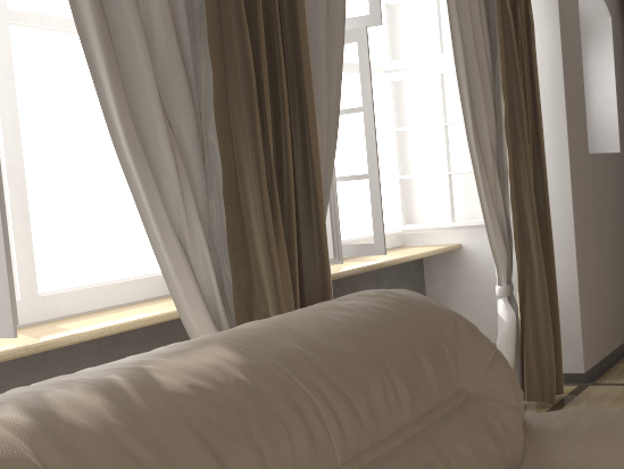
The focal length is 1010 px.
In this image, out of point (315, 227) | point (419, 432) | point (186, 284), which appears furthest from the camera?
point (315, 227)

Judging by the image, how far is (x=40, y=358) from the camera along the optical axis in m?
3.20

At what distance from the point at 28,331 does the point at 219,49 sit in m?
1.09

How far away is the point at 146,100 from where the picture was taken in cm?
257

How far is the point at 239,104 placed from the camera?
9.05ft

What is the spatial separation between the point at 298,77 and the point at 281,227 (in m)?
0.50

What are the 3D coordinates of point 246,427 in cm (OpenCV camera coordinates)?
(-10, 30, 159)

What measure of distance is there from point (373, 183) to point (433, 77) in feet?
5.86

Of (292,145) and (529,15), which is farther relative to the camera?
(529,15)

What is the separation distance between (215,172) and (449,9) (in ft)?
6.33

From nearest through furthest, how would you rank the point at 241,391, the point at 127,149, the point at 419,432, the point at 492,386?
the point at 241,391
the point at 419,432
the point at 492,386
the point at 127,149

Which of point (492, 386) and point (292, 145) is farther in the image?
point (292, 145)

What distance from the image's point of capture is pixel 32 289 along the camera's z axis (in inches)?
131

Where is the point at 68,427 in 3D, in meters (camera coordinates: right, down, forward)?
(-0.33, 0.26, 1.38)

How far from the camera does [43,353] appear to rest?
3215 mm

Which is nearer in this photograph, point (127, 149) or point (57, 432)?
point (57, 432)

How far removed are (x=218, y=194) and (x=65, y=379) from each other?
54.2 inches

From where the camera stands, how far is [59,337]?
295 cm

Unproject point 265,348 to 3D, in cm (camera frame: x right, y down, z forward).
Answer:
(-8, 21, 185)

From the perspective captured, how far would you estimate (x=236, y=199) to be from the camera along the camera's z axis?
110 inches

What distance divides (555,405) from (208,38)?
2.99 metres

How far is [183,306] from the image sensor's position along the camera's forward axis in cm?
271

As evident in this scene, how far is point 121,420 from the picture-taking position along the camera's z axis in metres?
1.44
